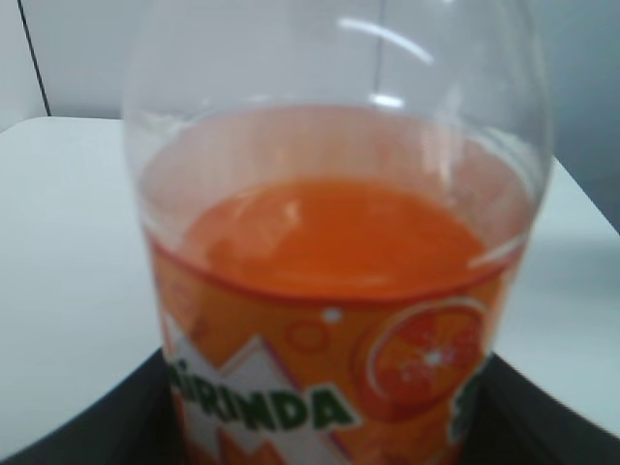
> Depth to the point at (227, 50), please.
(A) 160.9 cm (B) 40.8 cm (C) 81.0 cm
(B) 40.8 cm
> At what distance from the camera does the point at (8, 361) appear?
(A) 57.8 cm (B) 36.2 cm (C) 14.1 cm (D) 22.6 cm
(D) 22.6 cm
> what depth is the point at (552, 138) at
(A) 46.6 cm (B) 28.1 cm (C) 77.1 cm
(A) 46.6 cm
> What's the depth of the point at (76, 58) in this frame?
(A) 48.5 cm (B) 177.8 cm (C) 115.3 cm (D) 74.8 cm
(A) 48.5 cm
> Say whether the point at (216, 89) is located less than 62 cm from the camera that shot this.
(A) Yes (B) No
(A) Yes
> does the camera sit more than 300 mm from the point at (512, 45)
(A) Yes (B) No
(A) Yes
